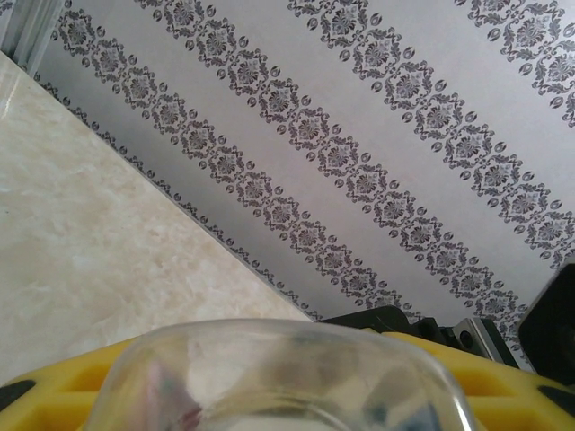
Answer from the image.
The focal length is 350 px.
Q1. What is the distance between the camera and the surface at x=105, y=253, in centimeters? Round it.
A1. 39 centimetres.

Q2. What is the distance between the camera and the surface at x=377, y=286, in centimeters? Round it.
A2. 60 centimetres.

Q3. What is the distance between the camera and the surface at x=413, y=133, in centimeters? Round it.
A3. 49 centimetres.

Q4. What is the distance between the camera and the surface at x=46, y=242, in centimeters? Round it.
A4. 35 centimetres.

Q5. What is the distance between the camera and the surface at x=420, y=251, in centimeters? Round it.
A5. 56 centimetres.

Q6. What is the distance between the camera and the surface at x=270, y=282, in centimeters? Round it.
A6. 64 centimetres.

